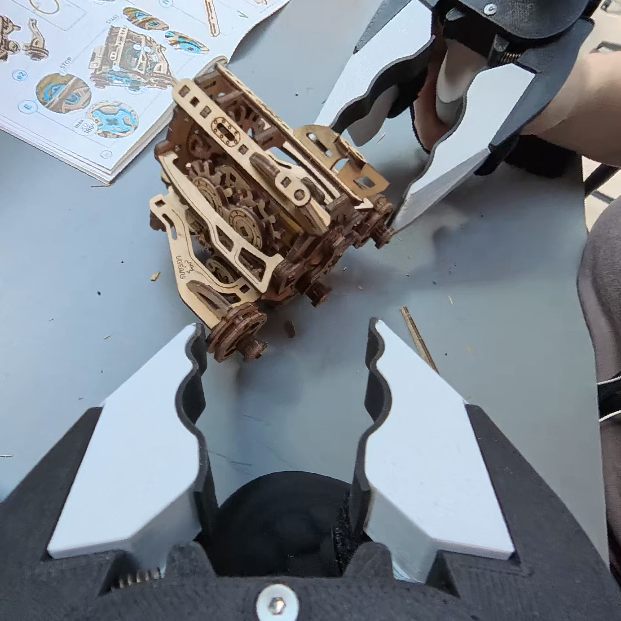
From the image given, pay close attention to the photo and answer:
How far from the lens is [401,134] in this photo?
0.329 meters

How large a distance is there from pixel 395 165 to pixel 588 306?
0.183 m

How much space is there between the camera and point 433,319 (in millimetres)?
239

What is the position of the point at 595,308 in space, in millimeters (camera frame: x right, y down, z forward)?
(212, 4, 287)

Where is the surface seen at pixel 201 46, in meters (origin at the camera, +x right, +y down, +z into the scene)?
(-0.079, -0.182, 0.281)

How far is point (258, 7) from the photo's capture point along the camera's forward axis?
1.115ft

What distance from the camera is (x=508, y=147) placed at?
0.749 ft

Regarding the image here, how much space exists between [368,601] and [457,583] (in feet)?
0.053

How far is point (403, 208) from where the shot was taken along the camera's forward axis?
0.676 ft

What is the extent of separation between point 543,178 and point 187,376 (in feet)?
1.265

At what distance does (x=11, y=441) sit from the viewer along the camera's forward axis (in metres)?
0.134

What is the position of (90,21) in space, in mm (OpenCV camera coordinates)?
(-143, -181, 252)

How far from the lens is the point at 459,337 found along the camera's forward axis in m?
0.238

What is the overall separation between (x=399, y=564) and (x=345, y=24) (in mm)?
450

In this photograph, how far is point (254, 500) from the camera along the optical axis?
138 mm

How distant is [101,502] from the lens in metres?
0.062

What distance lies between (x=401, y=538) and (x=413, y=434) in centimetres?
2.4
